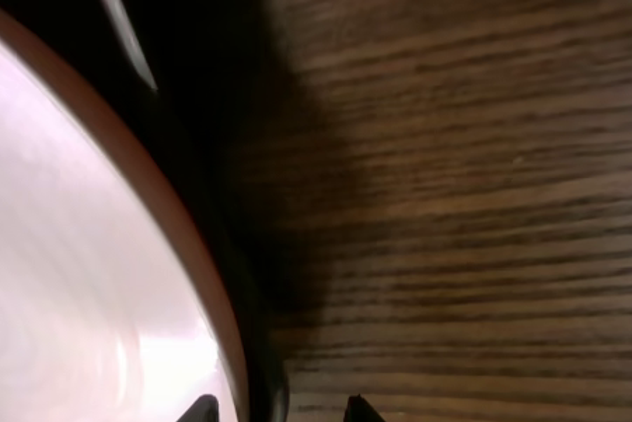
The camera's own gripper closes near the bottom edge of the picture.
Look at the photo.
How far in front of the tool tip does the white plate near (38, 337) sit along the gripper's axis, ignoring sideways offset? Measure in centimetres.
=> Still 3.6 cm.
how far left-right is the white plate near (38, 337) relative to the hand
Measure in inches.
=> Looks like 2.8 in to the left.
